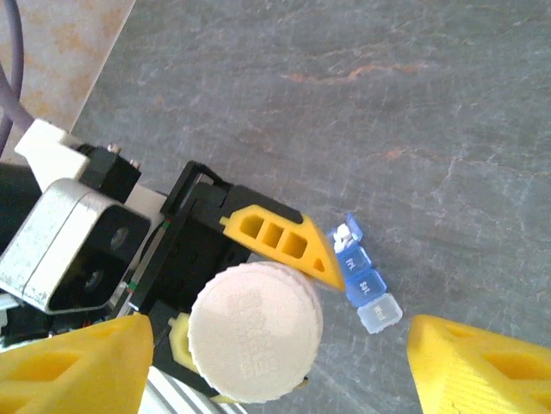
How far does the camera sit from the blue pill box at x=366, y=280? 352 mm
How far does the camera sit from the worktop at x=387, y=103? 389 mm
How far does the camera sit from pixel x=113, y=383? 72 mm
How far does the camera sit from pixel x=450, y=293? 337 mm
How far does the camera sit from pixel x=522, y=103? 332 mm
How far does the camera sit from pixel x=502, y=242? 324 mm
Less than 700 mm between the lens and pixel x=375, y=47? yes
